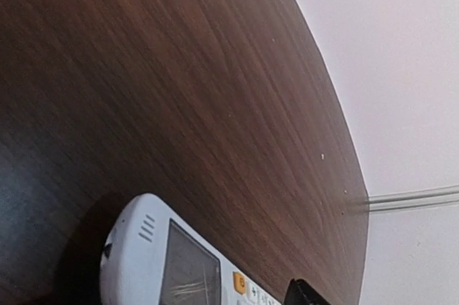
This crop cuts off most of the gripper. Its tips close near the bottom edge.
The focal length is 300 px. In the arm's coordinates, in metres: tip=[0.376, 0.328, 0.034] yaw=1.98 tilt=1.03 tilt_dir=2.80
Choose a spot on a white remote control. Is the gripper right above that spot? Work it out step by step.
White remote control: pixel (171, 289)
Going straight down, the gripper lands at: (201, 298)
Gap right in the image ≈ -0.016 m
Gap up in the image ≈ 0.006 m
Image right, in the arm's axes = (cos(yaw), sin(yaw)) = (cos(1.98), sin(1.98)) = (-0.398, 0.917)
Image up, in the arm's axes = (-sin(yaw), cos(yaw)) = (-0.917, -0.398)
Move = gap right · image right + gap up · image up = -0.016 · (-0.398, 0.917) + 0.006 · (-0.917, -0.398) = (0.001, -0.017) m
Target = tip + move = (0.376, 0.328) + (0.001, -0.017) = (0.377, 0.311) m
Length of the move = √(0.001² + (-0.017)²) = 0.017 m
Lined up (within 0.02 m)? 0.017 < 0.02, so yes
